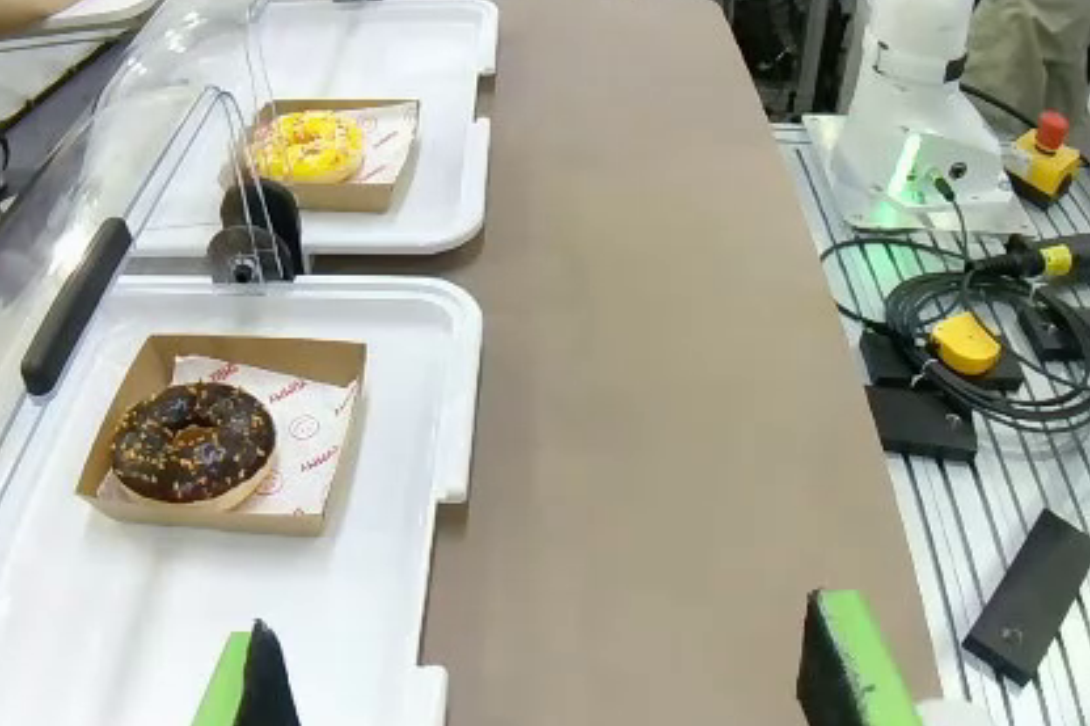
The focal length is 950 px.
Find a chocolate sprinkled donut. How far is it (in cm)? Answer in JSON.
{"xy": [195, 444], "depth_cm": 50.4}
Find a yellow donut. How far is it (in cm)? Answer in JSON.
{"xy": [313, 148], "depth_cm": 72.9}
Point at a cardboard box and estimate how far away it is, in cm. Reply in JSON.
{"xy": [307, 357], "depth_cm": 56.3}
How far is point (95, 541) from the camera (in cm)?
48.6
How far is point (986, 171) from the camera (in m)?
0.928
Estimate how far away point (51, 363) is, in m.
0.315
